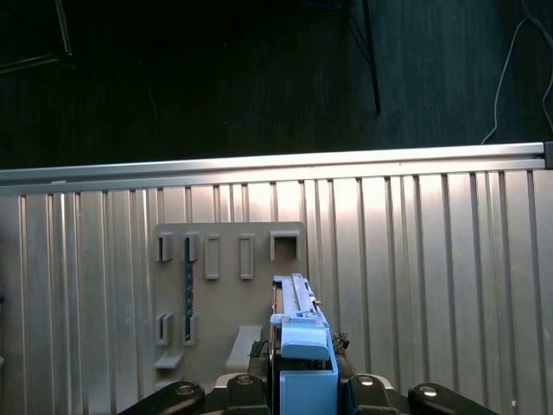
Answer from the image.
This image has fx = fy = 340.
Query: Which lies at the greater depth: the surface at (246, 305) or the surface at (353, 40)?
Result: I'd go with the surface at (353, 40).
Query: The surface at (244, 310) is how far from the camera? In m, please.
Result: Depth: 0.46 meters.
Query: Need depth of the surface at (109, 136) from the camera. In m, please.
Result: Depth: 1.30 meters.
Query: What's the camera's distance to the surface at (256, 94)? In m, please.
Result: I'd estimate 1.28 meters.
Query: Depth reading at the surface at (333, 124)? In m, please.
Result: Roughly 1.26 meters.
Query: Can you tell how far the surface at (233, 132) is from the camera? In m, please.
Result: Estimated at 1.28 meters.
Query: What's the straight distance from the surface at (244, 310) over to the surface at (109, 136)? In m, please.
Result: About 1.11 meters.
